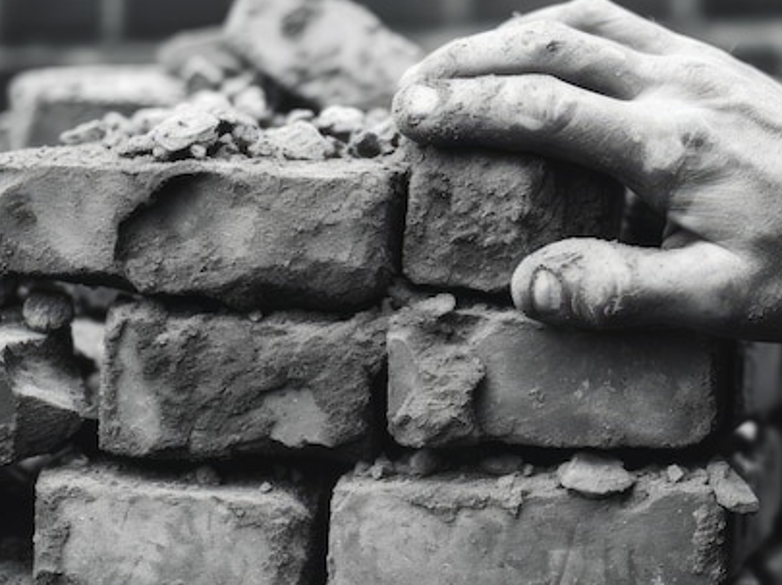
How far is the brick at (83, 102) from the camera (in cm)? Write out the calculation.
Edge pixels: (7, 111), (182, 89)
Actual size ≈ 26.0 cm
Apparent size = √((182 − 7)² + (111 − 89)²) = 176 px
Focal length ≈ 1250 px
Depth = focal length × actual size ÷ apparent size = 1250 × 26.0 ÷ 176 = 184.7 cm
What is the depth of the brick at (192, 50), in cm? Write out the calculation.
Edge pixels: (155, 61), (237, 57)
Actual size ≈ 13.2 cm
Apparent size = √((237 − 155)² + (61 − 57)²) = 82 px
Depth = focal length × actual size ÷ apparent size = 1250 × 13.2 ÷ 82 = 201.2 cm
